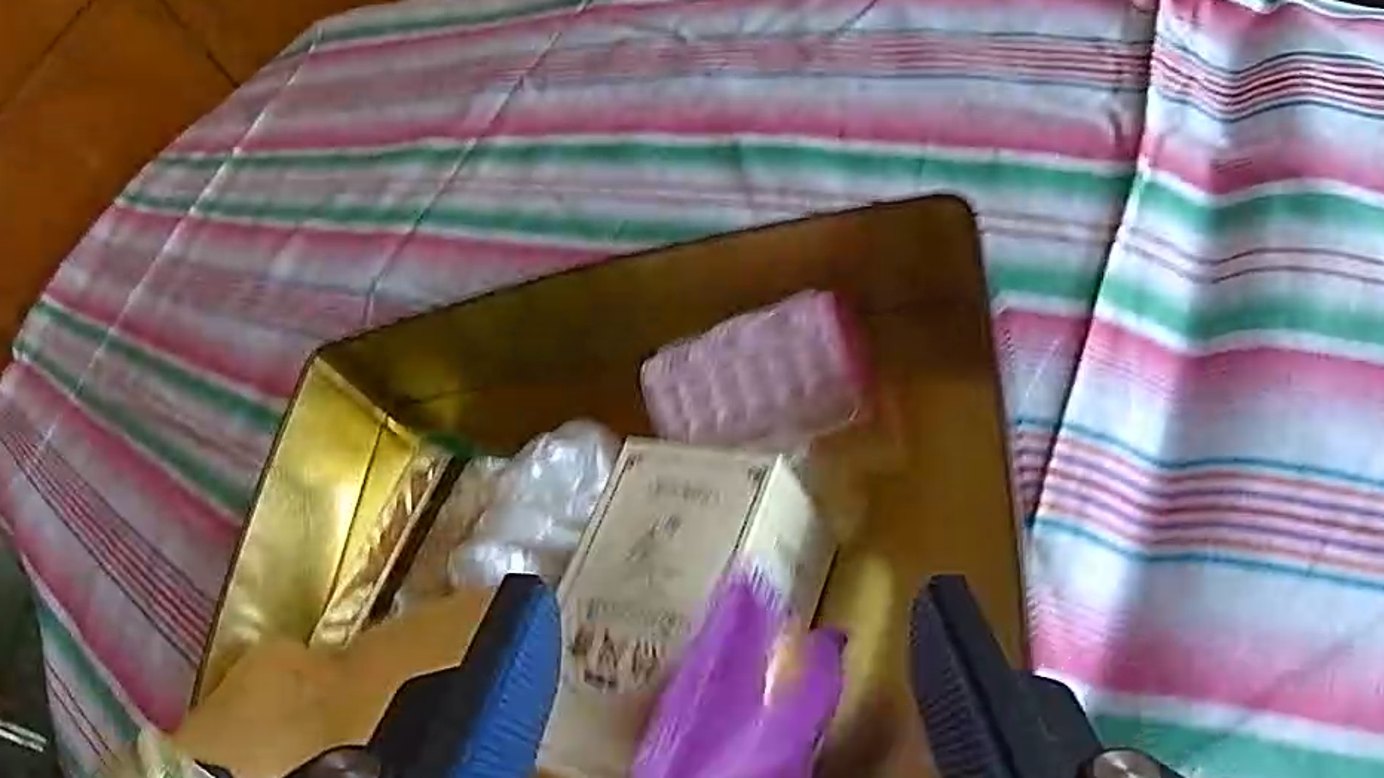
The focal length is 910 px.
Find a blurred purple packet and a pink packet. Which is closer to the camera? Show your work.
Blurred purple packet: pixel (740, 720), depth ≈ 20.8 cm
Pink packet: pixel (755, 364), depth ≈ 27.9 cm
Compare the depths: 20.8 < 27.9
Closer: blurred purple packet
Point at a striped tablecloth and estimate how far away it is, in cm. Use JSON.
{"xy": [1349, 282], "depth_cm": 24.4}
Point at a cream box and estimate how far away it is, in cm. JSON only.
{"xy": [680, 579], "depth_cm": 22.5}
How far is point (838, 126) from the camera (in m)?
0.379
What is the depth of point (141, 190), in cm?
73.8
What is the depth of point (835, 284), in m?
0.298
